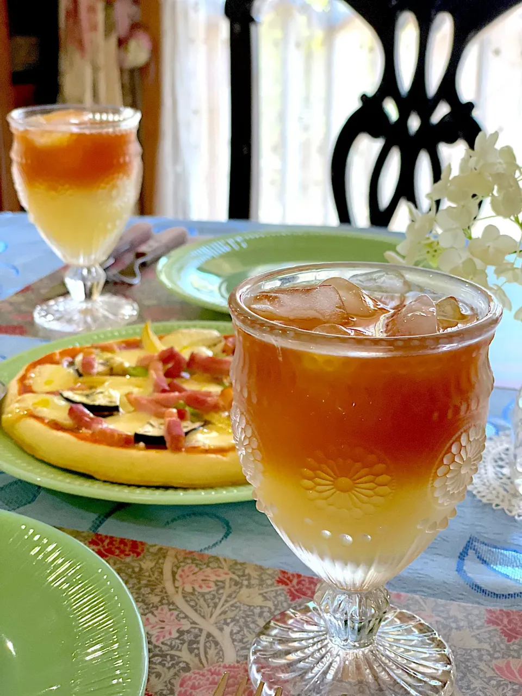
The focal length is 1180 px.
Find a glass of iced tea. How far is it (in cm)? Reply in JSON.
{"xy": [79, 200], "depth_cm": 65.5}
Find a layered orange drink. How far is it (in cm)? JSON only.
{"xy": [361, 409], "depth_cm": 38.6}
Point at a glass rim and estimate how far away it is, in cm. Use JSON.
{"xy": [364, 340], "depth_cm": 37.6}
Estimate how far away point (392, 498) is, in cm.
39.4
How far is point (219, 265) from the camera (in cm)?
72.0
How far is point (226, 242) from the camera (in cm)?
74.3
